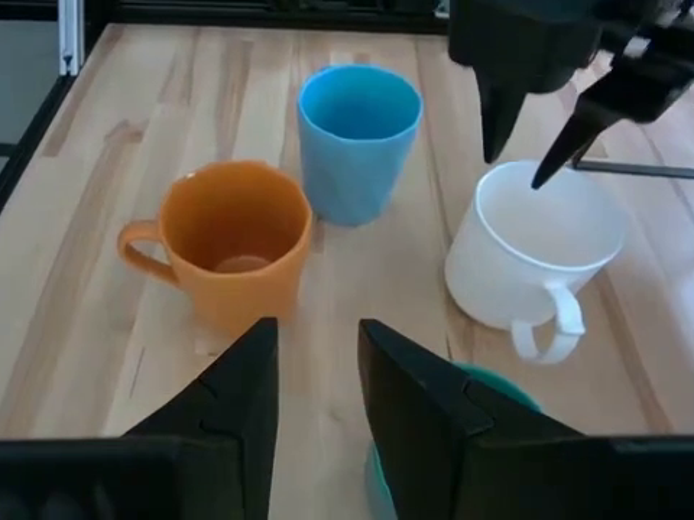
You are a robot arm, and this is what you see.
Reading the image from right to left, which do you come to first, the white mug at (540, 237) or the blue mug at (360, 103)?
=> The white mug.
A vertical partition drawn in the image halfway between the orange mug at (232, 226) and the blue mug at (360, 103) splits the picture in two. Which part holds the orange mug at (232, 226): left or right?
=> Left.
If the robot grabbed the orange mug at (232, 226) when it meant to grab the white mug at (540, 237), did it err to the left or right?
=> Left.
